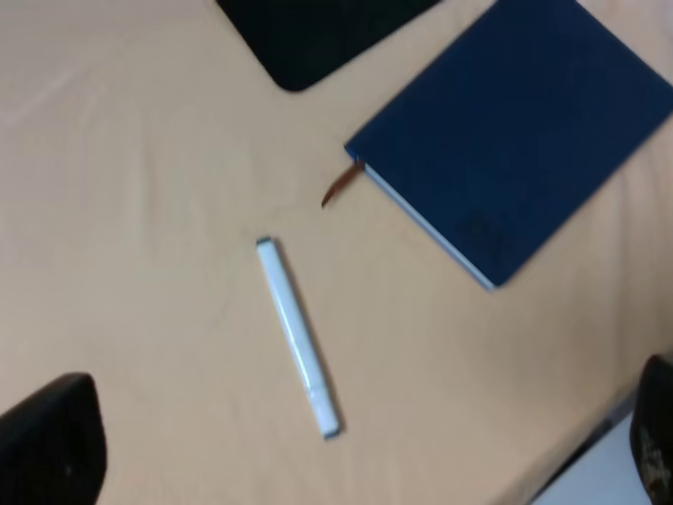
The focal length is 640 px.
Estimate the distance from the camera to pixel (439,141).
49.0 cm
Depth estimate for pixel (452,453), please.
46.0 cm
So how far away from us is the notebook at (515,137) in this picture?
49.3 cm
Find the real distance, not the image one, between the pen at (297,335) and the notebook at (515,137).
22.4 cm
Please estimate how far pixel (205,238) lies from pixel (36,173).
13.5 cm
If I'm looking through this camera, how far away is the pen at (297,335)?
46.1 cm
How far is pixel (452,453) located from pixel (510,481)?
4.4 cm
